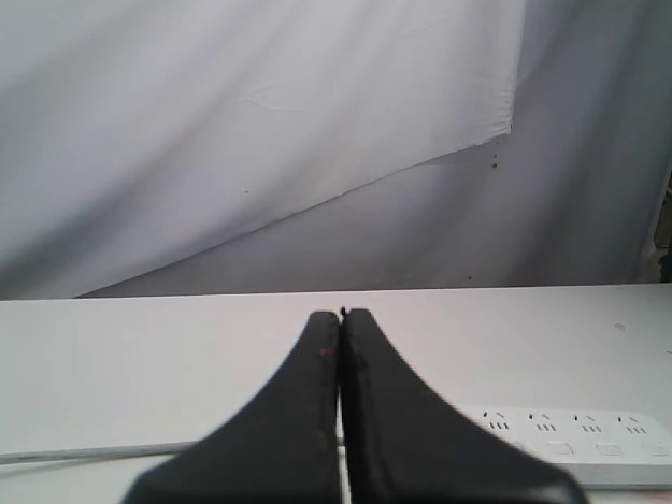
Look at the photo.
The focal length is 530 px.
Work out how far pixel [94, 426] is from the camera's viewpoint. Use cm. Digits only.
44.3
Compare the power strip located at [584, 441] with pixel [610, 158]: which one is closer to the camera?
power strip located at [584, 441]
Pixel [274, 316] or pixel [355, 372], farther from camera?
pixel [274, 316]
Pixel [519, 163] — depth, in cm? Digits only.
96.8
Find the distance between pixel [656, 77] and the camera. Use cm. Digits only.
98.4
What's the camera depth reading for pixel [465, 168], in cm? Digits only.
93.4
